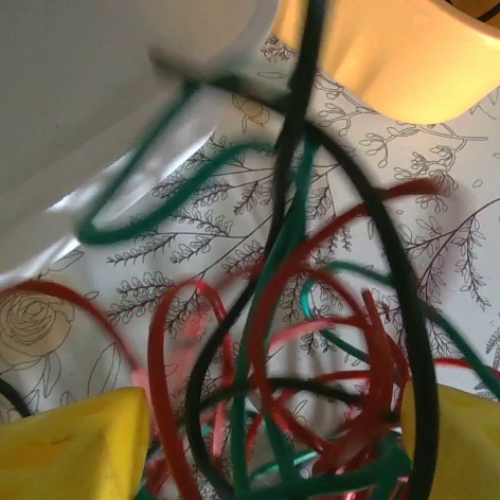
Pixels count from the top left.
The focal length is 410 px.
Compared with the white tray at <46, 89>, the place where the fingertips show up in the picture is lower.
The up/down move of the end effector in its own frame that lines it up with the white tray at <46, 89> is 6 cm up.
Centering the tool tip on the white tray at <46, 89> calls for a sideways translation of 9 cm to the left.
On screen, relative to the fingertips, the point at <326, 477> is lower.
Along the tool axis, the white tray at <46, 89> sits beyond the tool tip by 10 cm.
